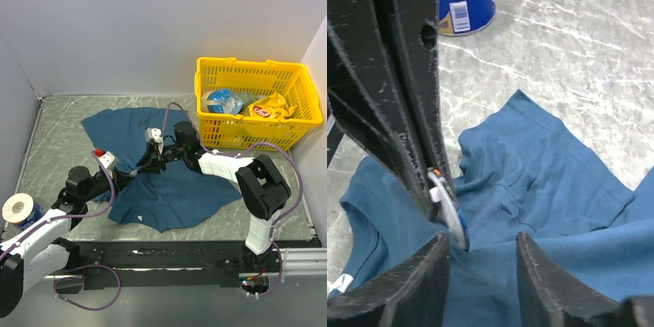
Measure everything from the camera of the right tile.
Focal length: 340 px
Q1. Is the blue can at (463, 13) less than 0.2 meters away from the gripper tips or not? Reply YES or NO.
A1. NO

